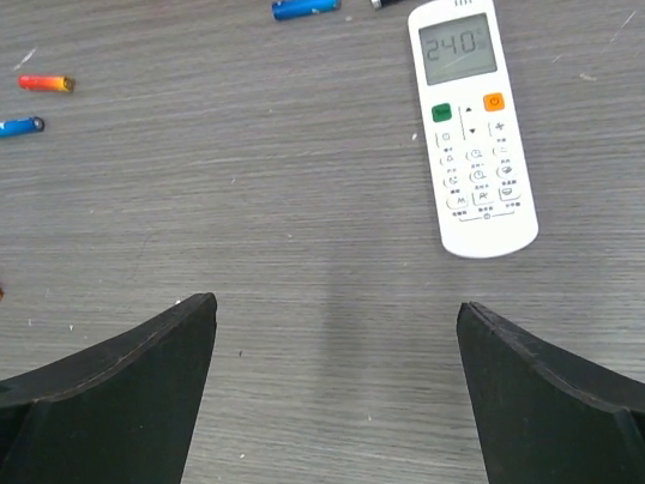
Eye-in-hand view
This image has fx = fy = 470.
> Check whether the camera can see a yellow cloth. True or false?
false
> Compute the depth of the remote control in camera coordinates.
9.2 in
